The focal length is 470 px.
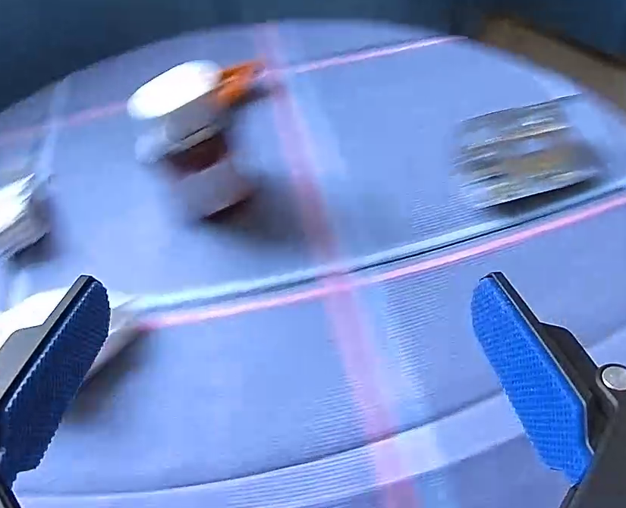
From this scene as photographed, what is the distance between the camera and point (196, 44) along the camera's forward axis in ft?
1.046

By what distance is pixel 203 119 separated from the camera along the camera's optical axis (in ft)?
0.617

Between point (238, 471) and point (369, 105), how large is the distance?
0.208 meters

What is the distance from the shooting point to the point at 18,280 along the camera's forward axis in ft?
0.712

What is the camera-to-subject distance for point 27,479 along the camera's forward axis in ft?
0.525

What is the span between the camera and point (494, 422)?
6.52 inches

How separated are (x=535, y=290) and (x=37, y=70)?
482 mm

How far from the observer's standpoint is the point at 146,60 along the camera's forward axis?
31.5 centimetres

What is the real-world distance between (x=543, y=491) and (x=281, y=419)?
0.106m

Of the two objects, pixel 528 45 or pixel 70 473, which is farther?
pixel 528 45

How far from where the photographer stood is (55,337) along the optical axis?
0.084 m

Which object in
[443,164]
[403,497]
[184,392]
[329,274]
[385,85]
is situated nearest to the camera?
[403,497]

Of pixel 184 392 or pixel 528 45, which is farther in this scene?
pixel 528 45

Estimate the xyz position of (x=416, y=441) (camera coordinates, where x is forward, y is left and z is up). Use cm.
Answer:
(16.6, -3.9, -7.3)

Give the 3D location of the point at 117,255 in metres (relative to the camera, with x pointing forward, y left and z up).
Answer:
(0.222, 0.098, -0.004)

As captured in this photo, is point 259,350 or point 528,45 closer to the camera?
point 259,350

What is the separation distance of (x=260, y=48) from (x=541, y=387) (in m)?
0.296

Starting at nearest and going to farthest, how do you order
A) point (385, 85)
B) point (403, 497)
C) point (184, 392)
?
point (403, 497) < point (184, 392) < point (385, 85)

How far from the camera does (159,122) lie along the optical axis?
18.2cm

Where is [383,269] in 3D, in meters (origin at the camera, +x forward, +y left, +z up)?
(0.208, -0.031, -0.007)

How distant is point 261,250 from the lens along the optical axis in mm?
219

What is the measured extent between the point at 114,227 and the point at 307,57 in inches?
6.75

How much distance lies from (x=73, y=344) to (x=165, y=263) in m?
0.130
